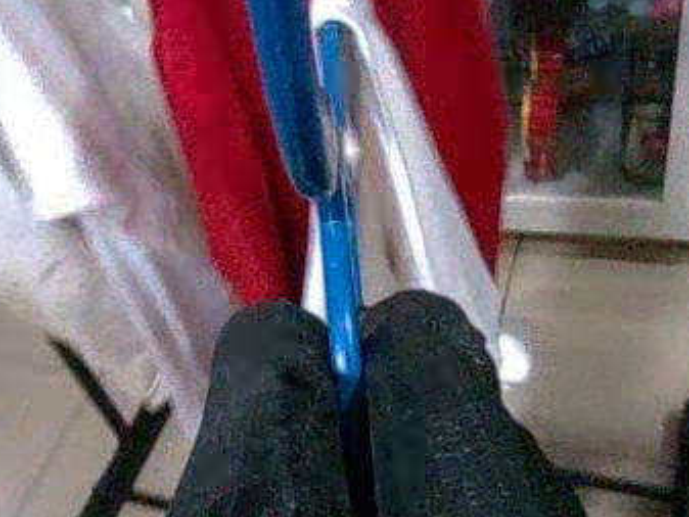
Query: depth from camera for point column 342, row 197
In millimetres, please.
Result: 98
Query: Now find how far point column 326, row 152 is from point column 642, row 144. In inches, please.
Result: 39.2
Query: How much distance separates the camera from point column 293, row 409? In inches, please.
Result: 2.8
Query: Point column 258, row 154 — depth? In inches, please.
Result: 12.2
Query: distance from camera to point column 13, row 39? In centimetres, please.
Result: 40.4
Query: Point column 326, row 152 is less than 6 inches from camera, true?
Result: Yes.
